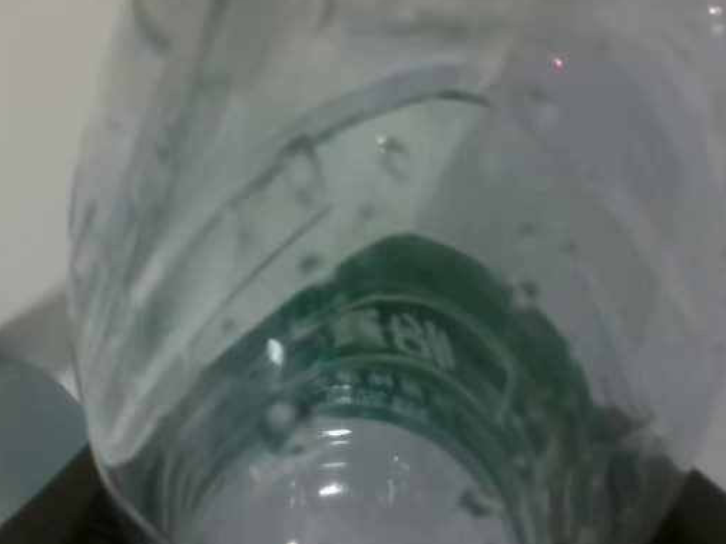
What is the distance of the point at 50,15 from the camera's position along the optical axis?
0.683ft

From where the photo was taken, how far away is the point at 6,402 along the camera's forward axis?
0.317 metres

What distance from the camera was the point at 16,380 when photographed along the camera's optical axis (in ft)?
1.044

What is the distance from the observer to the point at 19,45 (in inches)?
8.14

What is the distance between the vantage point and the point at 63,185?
0.259 m

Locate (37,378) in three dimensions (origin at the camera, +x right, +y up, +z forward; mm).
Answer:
(-125, -41, 331)

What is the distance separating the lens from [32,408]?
0.327 metres

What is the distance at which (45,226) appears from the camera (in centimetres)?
26.6

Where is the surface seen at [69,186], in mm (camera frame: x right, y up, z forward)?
(-89, 26, 261)

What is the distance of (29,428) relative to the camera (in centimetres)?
32.2
